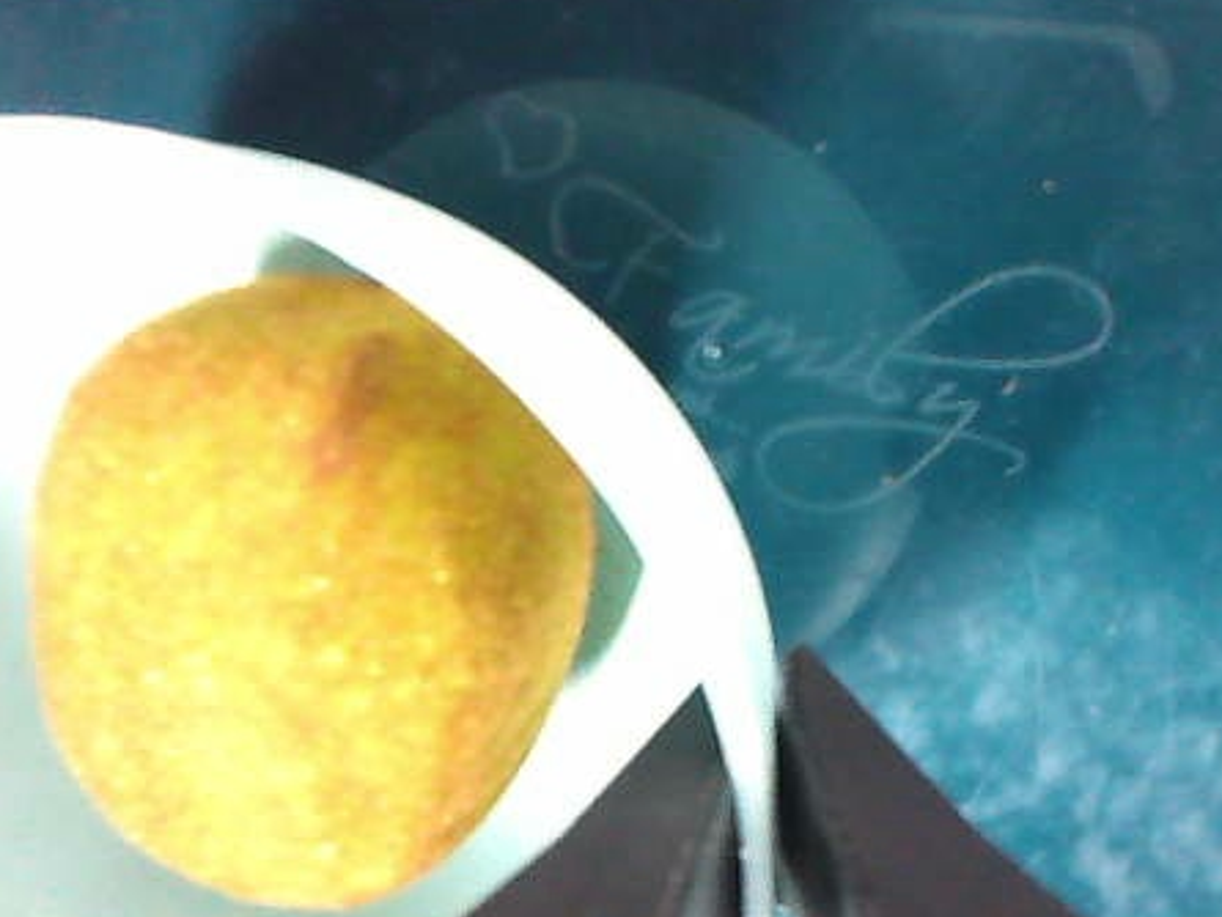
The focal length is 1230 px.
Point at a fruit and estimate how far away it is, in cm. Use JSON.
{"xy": [314, 542], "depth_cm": 11.0}
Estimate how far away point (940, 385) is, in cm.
15.6
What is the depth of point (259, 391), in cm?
11.3
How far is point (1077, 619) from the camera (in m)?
0.160
